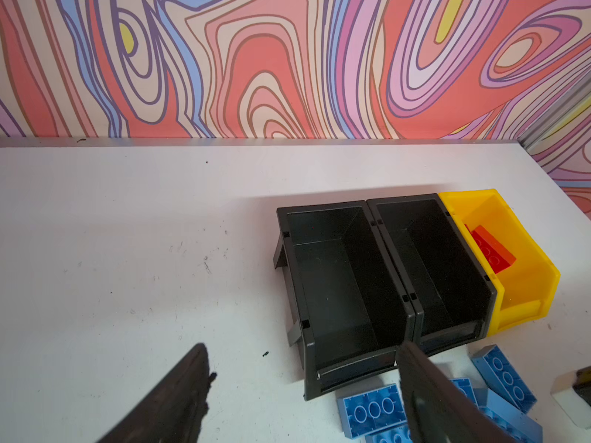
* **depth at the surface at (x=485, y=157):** 0.58 m.
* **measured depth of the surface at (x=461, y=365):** 0.31 m.
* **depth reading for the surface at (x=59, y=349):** 0.25 m.
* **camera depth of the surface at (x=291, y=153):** 0.46 m.
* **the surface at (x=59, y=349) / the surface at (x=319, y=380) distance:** 0.26 m.
